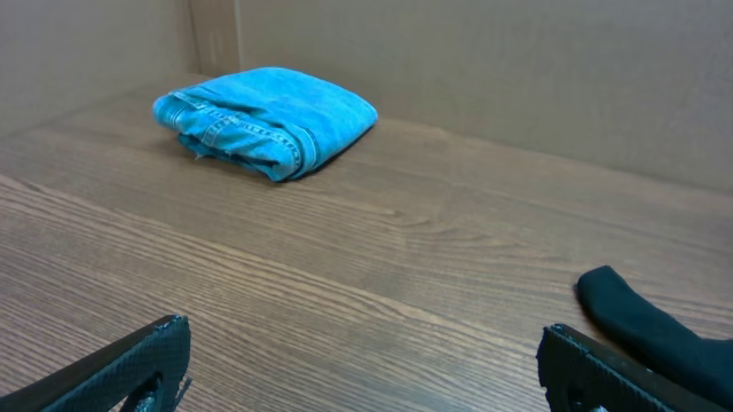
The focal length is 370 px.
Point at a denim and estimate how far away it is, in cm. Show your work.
Location: (268, 119)
Opposite edges: (174, 90), (348, 146)
Size in the image = √((348 - 174)² + (146 - 90)²) = 183 px
True size ≈ 21.7 cm
Distance from the camera = focal length · true size / size in the image = 370 · 21.7 / 183 = 43.9 cm
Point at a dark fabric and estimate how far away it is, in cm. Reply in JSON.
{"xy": [693, 359], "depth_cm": 27.0}
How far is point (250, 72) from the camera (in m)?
0.55
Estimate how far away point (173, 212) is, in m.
0.37
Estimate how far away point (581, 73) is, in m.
0.51
